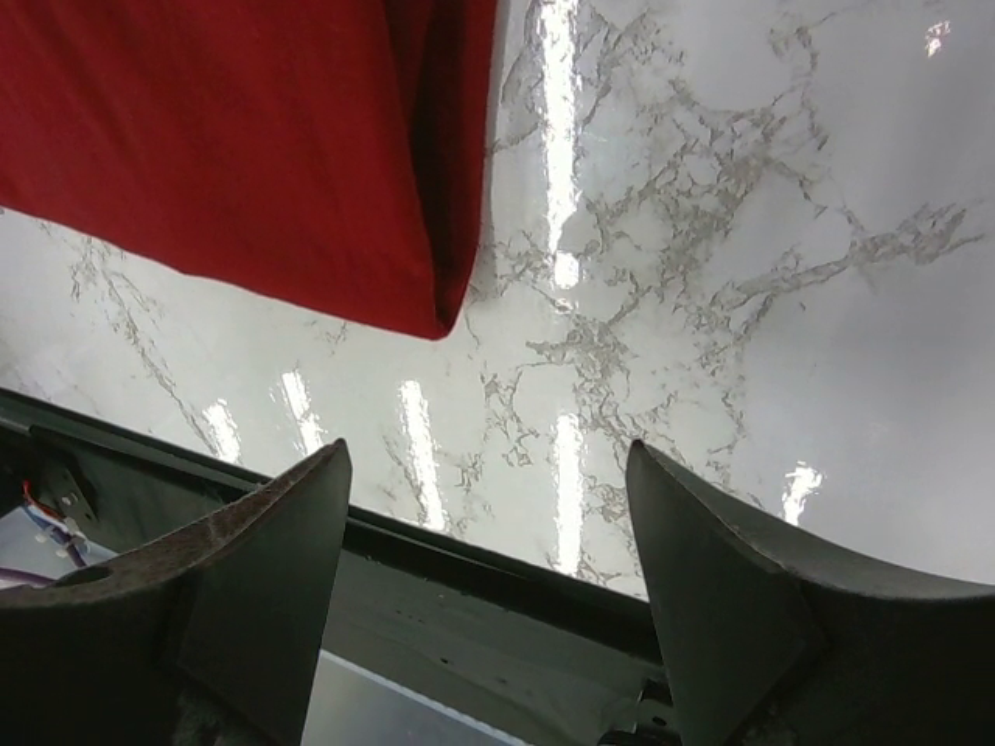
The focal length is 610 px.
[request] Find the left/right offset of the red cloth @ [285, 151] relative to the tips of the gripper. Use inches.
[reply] Left 2.6 in
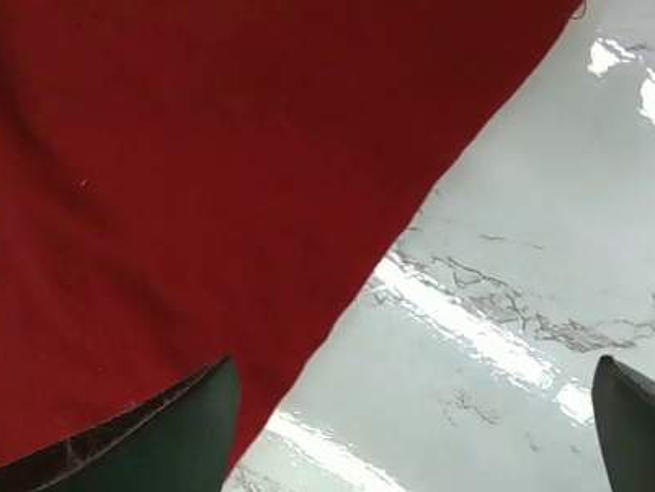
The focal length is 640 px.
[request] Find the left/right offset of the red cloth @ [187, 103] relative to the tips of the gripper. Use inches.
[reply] Left 3.0 in
